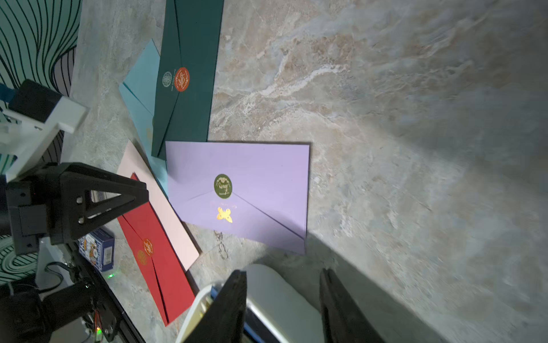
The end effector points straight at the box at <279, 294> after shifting 0.001 m left and 0.092 m down.
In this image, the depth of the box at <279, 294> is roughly 0.182 m.
